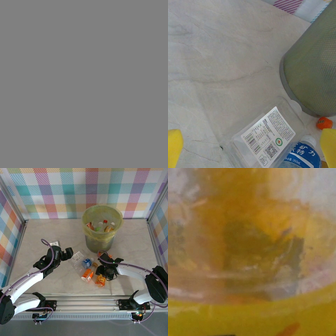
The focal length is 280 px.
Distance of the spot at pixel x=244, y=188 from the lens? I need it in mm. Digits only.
89
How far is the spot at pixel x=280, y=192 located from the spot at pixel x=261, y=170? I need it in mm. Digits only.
10
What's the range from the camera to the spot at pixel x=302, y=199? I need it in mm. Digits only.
92
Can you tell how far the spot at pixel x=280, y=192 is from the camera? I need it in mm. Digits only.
91
